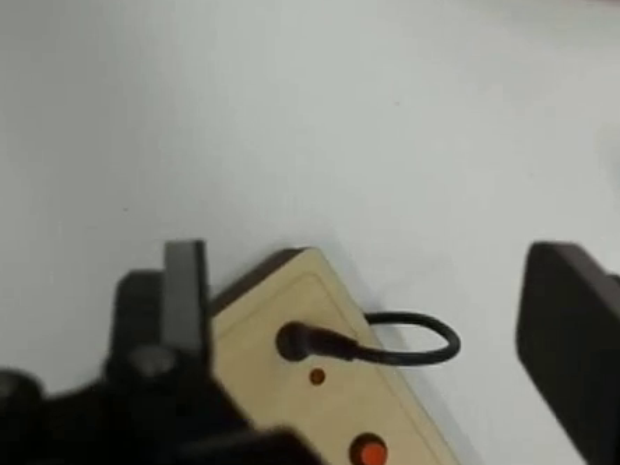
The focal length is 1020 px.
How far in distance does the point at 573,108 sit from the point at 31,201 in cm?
23.0

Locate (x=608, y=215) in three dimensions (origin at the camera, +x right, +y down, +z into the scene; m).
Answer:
(0.123, -0.008, 0.450)

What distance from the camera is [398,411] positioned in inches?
14.88

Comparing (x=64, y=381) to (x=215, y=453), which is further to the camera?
(x=64, y=381)

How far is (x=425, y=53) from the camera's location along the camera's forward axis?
424 millimetres

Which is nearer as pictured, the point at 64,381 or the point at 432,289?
the point at 64,381

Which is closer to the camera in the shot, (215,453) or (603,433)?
(215,453)

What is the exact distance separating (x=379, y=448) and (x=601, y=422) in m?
0.221

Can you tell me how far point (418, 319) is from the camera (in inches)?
15.81

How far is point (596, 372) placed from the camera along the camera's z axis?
15.5cm

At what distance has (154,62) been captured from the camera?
38.3 centimetres

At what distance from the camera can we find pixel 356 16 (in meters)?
0.414

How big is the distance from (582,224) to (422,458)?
130mm

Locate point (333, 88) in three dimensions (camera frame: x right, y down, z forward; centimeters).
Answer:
(0.8, -5.7, 40.9)

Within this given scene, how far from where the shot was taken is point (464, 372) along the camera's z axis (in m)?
0.422

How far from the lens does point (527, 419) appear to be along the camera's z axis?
0.431 m

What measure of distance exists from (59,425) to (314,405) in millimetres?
254
